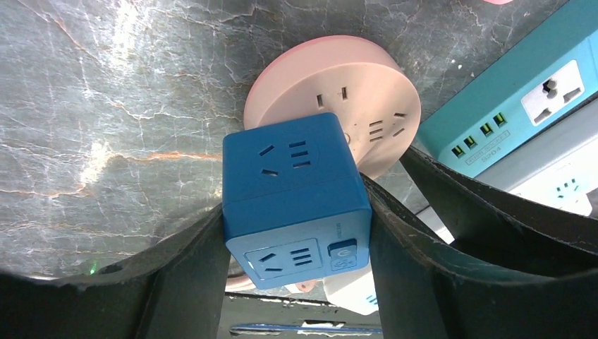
Which vertical rule-of-thirds line is the teal power strip nearer to: right or left?
A: right
B: left
A
Does reaching the cube at pixel 293,198 with the camera take a longer move than reaching the teal power strip?
A: no
B: yes
A
Would a line sliding down from the top of the photo reach the cube at pixel 293,198 before the round pink socket?
A: no
B: yes
A
Adding atmospheric haze in post, where far objects fade toward gray, which of the teal power strip or the cube at pixel 293,198 would keep more of its original color?
A: the teal power strip
B: the cube
B
Seen from the camera, is the motion right or left when the hand shifts sideways from where the round pink socket is to where the teal power strip is?
A: right
B: left
A
Scanning this photo from bottom to top, which of the cube at pixel 293,198 or the round pink socket do you reach last?
A: the round pink socket
B: the cube
A
